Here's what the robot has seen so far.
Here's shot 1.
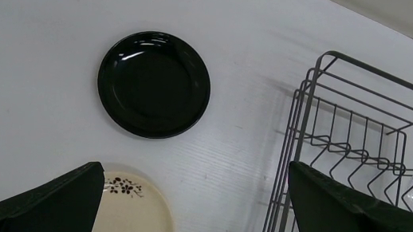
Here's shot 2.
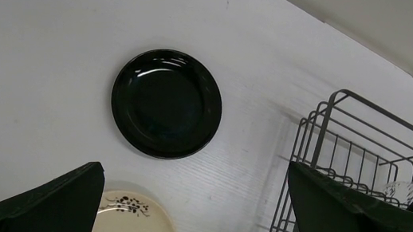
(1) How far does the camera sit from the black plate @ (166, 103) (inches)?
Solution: 17
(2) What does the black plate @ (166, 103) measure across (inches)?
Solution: 6
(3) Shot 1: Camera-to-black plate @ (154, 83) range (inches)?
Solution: 17
